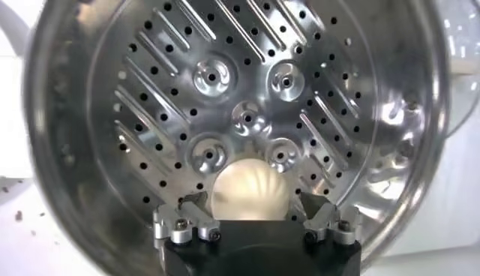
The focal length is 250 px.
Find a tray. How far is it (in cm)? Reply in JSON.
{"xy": [240, 76], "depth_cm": 24.0}
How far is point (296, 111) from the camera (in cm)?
25.6
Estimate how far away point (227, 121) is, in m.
0.246
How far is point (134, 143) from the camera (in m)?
0.232
